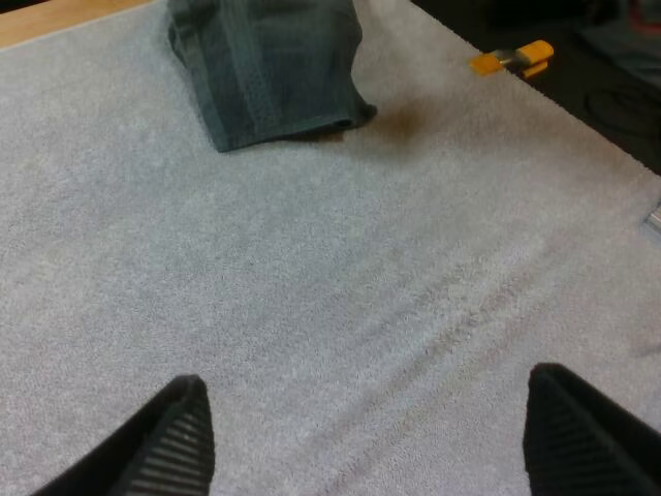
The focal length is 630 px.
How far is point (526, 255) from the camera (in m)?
0.55
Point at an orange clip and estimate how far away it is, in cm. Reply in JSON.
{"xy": [513, 57], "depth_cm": 74.6}
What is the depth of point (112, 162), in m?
0.54
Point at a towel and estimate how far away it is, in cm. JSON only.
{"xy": [270, 67], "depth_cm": 57.3}
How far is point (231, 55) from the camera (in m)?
0.58
